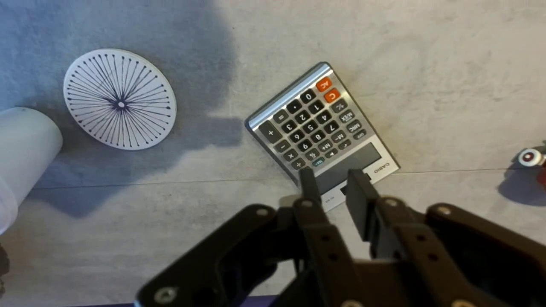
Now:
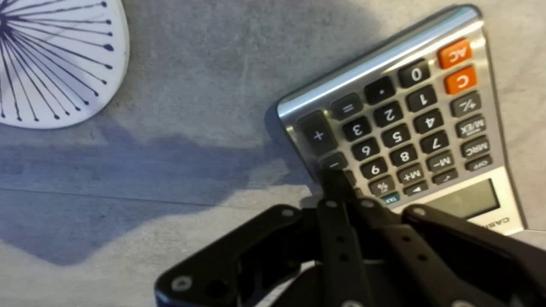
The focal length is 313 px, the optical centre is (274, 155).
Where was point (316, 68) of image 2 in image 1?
[263, 100]
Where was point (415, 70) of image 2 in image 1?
[307, 95]
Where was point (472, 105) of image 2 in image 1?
[342, 106]
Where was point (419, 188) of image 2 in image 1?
[332, 153]
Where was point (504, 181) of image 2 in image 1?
[378, 142]
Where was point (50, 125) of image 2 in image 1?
[144, 147]
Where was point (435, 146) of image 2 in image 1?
[332, 129]
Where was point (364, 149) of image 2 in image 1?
[296, 136]
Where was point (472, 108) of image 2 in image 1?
[343, 107]
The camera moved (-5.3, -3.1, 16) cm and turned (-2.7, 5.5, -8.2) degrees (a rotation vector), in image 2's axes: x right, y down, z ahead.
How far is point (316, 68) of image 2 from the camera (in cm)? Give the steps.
Same point in image 1: (263, 100)
Lens distortion: small
With the camera's turn undone = (263, 100) rotated by (2.7, -5.5, 8.2) degrees = (242, 81)
Shift in x = 242 - 316 = -74 px
Pixels from centre = 242 - 274 = -32 px
Depth = (focal length * move right - pixels from centre * move ahead) / shift = (313 * (-5.3) - (-32) * 16) / (-74) = (-1658.9 - (-512)) / (-74) = -1146.9 / (-74) = 15.5 cm
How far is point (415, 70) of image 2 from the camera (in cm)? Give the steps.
Same point in image 1: (307, 95)
Lens distortion: small
With the camera's turn undone = (307, 95) rotated by (2.7, -5.5, 8.2) degrees = (286, 83)
Shift in x = 286 - 415 = -129 px
Pixels from centre = 286 - 274 = 12 px
Depth = (focal length * move right - pixels from centre * move ahead) / shift = (313 * (-5.3) - 12 * 16) / (-129) = (-1658.9 - 192) / (-129) = -1850.9 / (-129) = 14.3 cm
